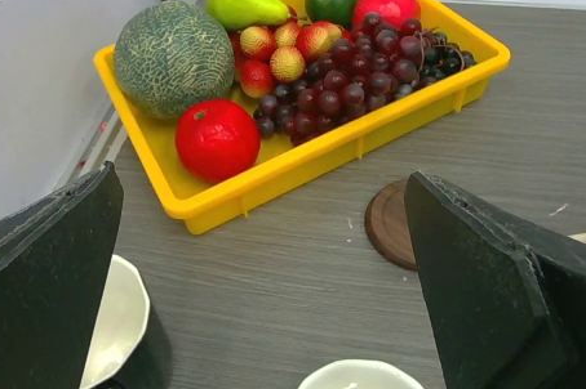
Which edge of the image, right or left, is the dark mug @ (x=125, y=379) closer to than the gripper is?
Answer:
left
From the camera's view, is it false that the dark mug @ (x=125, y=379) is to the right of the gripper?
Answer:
yes
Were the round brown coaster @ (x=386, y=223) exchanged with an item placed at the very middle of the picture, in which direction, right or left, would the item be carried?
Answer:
right
